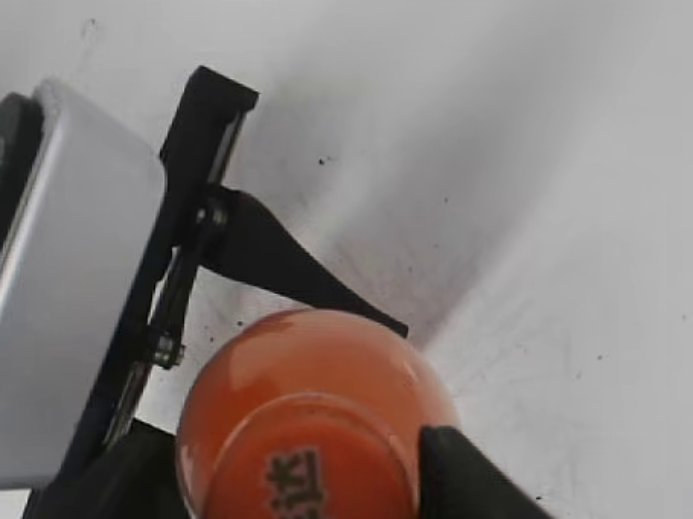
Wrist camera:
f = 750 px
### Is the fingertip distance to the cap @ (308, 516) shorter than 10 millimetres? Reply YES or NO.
NO

